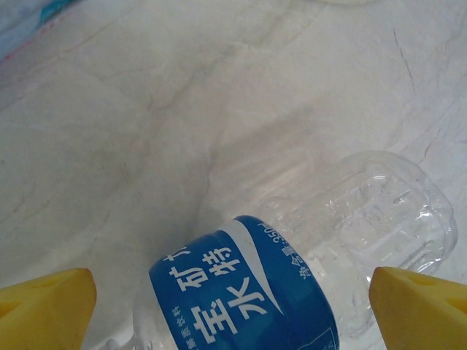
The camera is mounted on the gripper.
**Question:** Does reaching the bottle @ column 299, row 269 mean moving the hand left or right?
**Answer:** Right.

